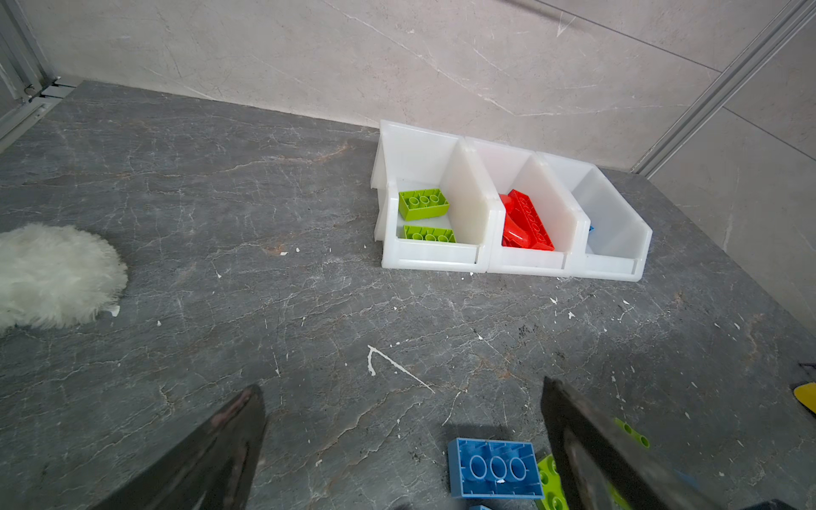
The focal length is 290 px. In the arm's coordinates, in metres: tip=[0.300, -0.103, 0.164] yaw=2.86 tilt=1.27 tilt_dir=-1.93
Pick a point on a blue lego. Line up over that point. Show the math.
Blue lego: at (494, 470)
Spot straight below the gripper: (351, 484)
Gap right in the picture ≈ 0.105 m
Gap up in the picture ≈ 0.008 m
Picture right, in the arm's axes = (cos(yaw), sin(yaw)) = (cos(2.86), sin(2.86)) = (-0.961, 0.278)
Picture up, in the arm's axes = (-sin(yaw), cos(yaw)) = (-0.278, -0.961)
Move = gap right · picture right + gap up · picture up = 0.105 · (-0.961, 0.278) + 0.008 · (-0.278, -0.961) = (-0.103, 0.022) m
Target = tip + move = (0.300, -0.103) + (-0.103, 0.022) = (0.197, -0.081) m
Length of the move = √((-0.103)² + 0.022²) = 0.105 m
Already lined up (within 0.02 m)? 0.105 ≥ 0.02, so no
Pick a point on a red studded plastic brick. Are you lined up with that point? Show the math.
Red studded plastic brick: at (525, 232)
Spot straight below the gripper: (351, 484)
Gap right in the picture ≈ 0.183 m
Gap up in the picture ≈ 0.231 m
Picture right, in the arm's axes = (cos(yaw), sin(yaw)) = (cos(2.86), sin(2.86)) = (-0.961, 0.278)
Picture up, in the arm's axes = (-sin(yaw), cos(yaw)) = (-0.278, -0.961)
Move = gap right · picture right + gap up · picture up = 0.183 · (-0.961, 0.278) + 0.231 · (-0.278, -0.961) = (-0.240, -0.171) m
Target = tip + move = (0.300, -0.103) + (-0.240, -0.171) = (0.060, -0.274) m
Length of the move = √((-0.240)² + (-0.171)²) = 0.295 m
Lined up (within 0.02 m)? 0.295 ≥ 0.02, so no
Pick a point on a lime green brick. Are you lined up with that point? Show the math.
Lime green brick: at (423, 204)
Spot straight below the gripper: (351, 484)
Gap right in the picture ≈ 0.054 m
Gap up in the picture ≈ 0.262 m
Picture right, in the arm's axes = (cos(yaw), sin(yaw)) = (cos(2.86), sin(2.86)) = (-0.961, 0.278)
Picture up, in the arm's axes = (-sin(yaw), cos(yaw)) = (-0.278, -0.961)
Move = gap right · picture right + gap up · picture up = 0.054 · (-0.961, 0.278) + 0.262 · (-0.278, -0.961) = (-0.125, -0.237) m
Target = tip + move = (0.300, -0.103) + (-0.125, -0.237) = (0.175, -0.340) m
Length of the move = √((-0.125)² + (-0.237)²) = 0.268 m
Lined up (within 0.02 m)? 0.268 ≥ 0.02, so no
